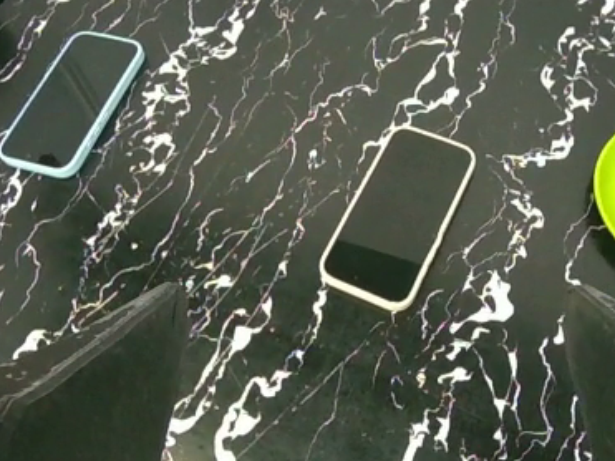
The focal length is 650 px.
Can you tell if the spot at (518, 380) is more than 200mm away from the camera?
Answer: yes
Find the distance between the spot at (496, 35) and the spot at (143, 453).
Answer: 549mm
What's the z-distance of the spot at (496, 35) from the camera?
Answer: 584mm
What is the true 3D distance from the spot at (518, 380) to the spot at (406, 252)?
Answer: 121mm
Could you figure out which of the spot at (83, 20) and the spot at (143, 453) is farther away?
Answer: the spot at (83, 20)
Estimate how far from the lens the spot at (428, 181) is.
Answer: 511mm
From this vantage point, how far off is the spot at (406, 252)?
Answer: 486mm
